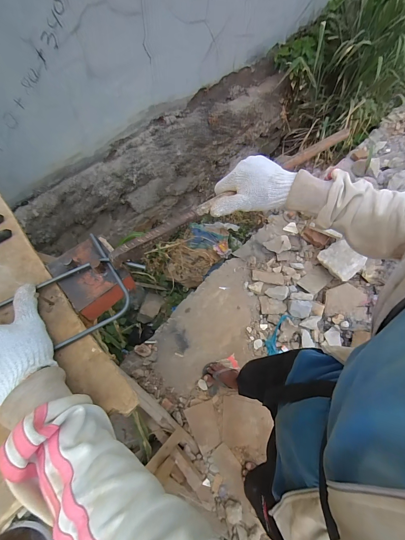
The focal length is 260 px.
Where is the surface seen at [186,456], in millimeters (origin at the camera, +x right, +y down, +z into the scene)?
(-69, 756, 1076)

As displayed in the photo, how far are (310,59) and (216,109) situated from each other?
72.4 cm

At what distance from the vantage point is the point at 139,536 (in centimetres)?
20.1

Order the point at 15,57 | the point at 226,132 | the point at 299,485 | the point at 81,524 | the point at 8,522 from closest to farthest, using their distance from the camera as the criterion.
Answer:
the point at 81,524
the point at 8,522
the point at 299,485
the point at 15,57
the point at 226,132

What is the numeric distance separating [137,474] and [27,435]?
104mm

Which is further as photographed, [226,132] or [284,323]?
[226,132]

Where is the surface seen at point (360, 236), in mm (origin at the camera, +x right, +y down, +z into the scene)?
(246, -53, 419)

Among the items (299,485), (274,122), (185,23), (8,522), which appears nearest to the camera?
(8,522)

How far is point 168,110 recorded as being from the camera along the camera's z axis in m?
1.455

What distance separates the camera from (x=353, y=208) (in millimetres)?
396

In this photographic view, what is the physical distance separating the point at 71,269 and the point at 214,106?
166.7cm

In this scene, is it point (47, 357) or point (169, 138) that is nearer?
point (47, 357)

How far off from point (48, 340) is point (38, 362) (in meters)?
0.042

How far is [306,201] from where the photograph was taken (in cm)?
41.2

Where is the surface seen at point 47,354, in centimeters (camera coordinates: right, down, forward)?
(-18.7, 10.2, 31.3)

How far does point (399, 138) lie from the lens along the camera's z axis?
6.663 feet

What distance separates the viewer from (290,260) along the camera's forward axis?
1540 mm

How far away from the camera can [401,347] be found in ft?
0.705

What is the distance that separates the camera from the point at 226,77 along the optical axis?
5.307 feet

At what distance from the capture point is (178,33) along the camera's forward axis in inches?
48.27

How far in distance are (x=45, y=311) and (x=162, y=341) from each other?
3.304 ft

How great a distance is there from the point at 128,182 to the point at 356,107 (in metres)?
1.826
